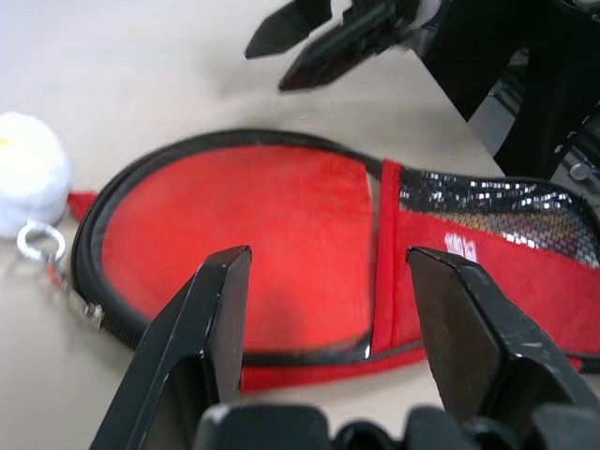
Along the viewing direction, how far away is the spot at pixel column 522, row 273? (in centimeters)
19.0 centimeters
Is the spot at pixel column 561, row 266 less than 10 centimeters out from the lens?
no
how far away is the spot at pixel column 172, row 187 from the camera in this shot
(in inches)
8.7 inches
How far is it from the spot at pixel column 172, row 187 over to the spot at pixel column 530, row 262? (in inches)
8.0 inches
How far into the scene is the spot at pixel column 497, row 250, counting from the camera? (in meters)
0.197 meters
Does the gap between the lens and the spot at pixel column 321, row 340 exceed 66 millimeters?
yes
